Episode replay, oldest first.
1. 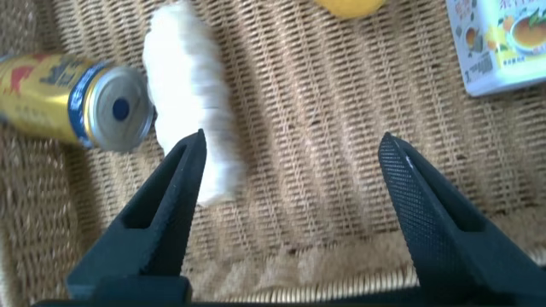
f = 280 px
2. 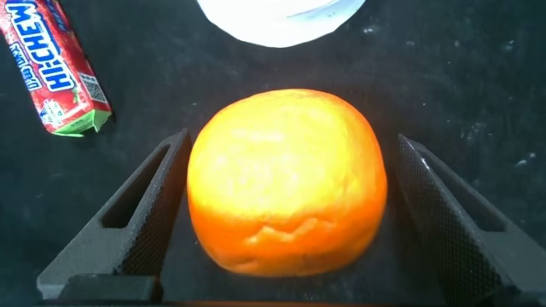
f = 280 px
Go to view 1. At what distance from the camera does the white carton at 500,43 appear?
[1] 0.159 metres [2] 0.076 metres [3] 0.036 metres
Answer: [1] 0.159 metres
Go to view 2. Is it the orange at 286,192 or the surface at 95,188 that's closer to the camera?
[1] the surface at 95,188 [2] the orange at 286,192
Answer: [2] the orange at 286,192
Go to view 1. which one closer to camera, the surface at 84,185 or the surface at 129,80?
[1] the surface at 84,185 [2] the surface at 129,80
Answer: [2] the surface at 129,80
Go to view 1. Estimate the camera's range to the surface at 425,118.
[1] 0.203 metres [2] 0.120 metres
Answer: [1] 0.203 metres
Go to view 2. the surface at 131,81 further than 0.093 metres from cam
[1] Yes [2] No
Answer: [1] Yes
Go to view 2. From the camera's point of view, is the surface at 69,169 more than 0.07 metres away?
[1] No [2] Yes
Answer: [2] Yes
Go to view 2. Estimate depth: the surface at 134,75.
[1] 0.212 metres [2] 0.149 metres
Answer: [2] 0.149 metres
